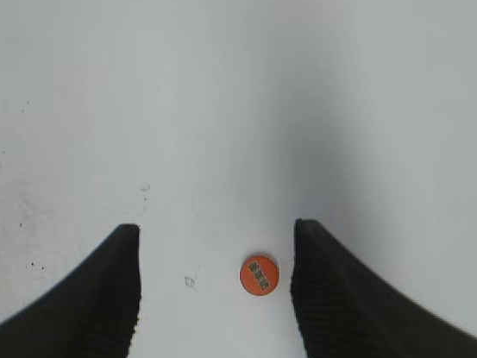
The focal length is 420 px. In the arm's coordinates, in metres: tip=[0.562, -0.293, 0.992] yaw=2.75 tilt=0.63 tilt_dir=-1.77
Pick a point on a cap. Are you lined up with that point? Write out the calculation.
Cap: pixel (259, 273)
Going straight down, the gripper lands at: (251, 249)
Offset right in the image ~ 0.005 m
Offset up in the image ~ -0.018 m
Image right, in the arm's axes = (cos(yaw), sin(yaw)) = (cos(2.75), sin(2.75)) = (-0.924, 0.382)
Image up, in the arm's axes = (-sin(yaw), cos(yaw)) = (-0.382, -0.924)
Move = offset right * image right + offset up * image up = 0.005 * (-0.924, 0.382) + (-0.018) * (-0.382, -0.924) = (0.002, 0.019) m
Goal = tip + move = (0.562, -0.293) + (0.002, 0.019) = (0.564, -0.274) m
Distance to move = sqrt(0.002**2 + 0.019**2) = 0.019 m
Lined up (within 0.02 m)? 0.019 < 0.02, so yes
